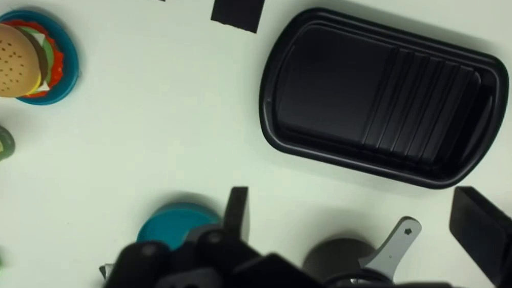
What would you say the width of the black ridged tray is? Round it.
Approximately 6 in.
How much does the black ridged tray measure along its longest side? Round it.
Best guess, 10 in.
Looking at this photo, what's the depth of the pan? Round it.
Maybe 18 in.
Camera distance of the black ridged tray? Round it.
Estimated at 16 in.
